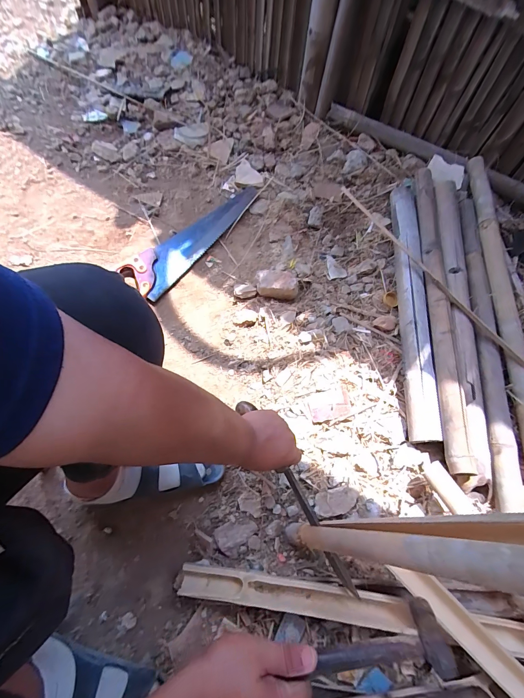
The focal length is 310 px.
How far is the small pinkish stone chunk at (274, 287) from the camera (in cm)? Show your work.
Edge pixels: (256, 285), (298, 285)
Physical size ≈ 10.7 cm
Apparent size = 298 − 256 = 42 px
Depth = focal length × physical size ÷ apparent size = 310 × 10.7 ÷ 42 = 79.0 cm
